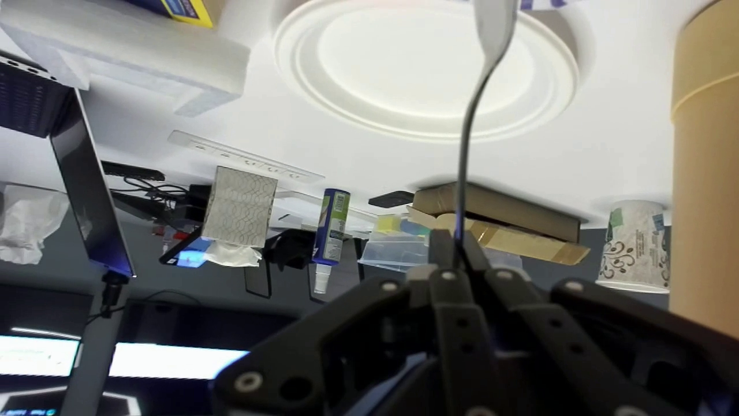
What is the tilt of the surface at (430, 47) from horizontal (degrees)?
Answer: 1 deg
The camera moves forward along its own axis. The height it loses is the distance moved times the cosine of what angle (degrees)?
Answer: 79 deg
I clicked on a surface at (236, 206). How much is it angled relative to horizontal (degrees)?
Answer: 85 deg
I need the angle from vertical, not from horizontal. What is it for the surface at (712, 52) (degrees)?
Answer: 1 deg
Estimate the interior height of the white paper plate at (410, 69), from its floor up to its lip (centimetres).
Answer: 2 centimetres
